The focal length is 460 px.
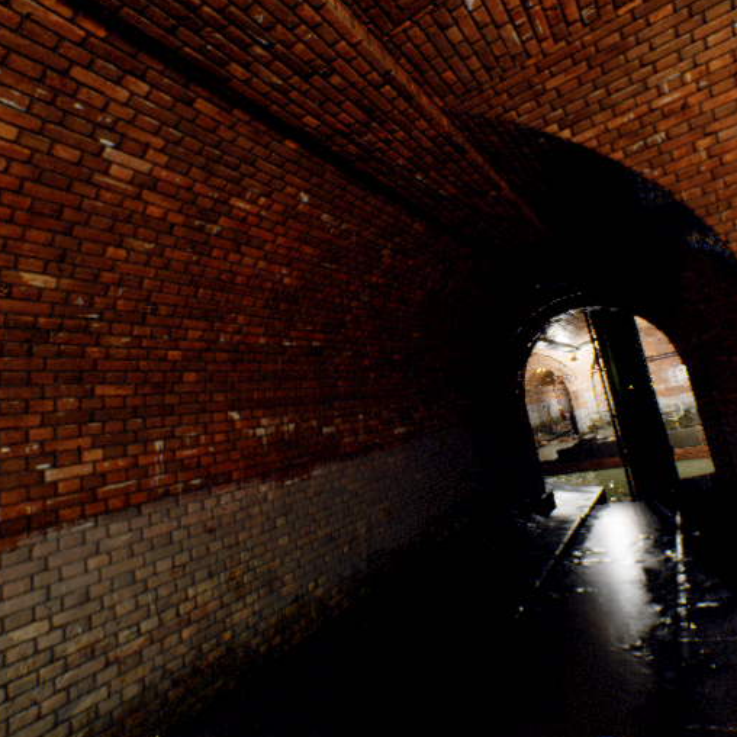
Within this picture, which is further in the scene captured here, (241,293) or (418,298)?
(418,298)

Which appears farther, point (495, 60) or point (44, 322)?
point (44, 322)

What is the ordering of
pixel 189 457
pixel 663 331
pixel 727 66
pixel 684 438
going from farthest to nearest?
pixel 684 438, pixel 663 331, pixel 189 457, pixel 727 66

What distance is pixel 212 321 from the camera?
4.25m

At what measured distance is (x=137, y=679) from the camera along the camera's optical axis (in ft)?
11.5

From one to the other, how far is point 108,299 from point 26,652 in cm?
228

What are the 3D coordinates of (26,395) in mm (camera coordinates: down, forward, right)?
(170, 3227, -2226)

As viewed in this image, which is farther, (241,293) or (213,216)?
(241,293)

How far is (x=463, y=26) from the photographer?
272 centimetres

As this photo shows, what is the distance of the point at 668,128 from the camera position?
339 centimetres

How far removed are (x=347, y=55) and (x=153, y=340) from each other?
2558 millimetres

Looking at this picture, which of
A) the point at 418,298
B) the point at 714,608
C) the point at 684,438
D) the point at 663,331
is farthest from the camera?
the point at 684,438

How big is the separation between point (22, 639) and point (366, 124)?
4010 millimetres

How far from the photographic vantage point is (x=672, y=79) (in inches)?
123

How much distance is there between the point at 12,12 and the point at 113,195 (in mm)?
1068

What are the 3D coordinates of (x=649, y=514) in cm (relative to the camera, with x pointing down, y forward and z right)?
(283, 875, 547)

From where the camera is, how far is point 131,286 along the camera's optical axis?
3.59 m

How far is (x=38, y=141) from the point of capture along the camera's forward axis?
8.92 ft

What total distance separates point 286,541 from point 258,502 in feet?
1.77

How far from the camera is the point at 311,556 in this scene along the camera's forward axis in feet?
16.7

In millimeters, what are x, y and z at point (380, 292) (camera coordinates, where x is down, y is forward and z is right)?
(-992, 5988, 174)

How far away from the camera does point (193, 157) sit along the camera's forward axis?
3279 millimetres

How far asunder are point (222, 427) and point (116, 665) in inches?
73.5
